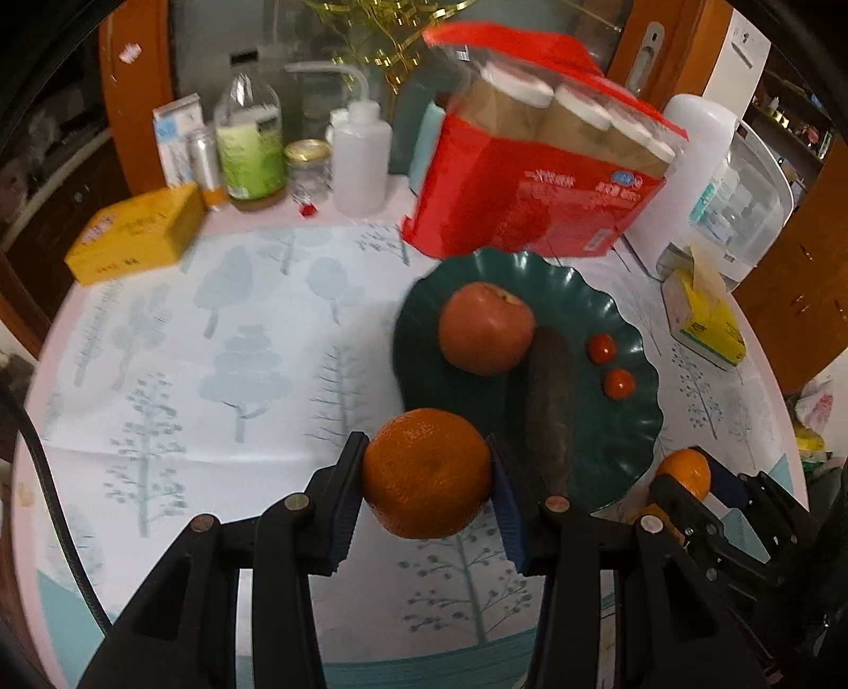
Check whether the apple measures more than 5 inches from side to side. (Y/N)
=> N
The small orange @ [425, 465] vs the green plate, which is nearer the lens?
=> The small orange
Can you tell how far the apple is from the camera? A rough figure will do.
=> 8 inches
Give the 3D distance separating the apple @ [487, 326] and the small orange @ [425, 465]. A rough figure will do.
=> 5 inches
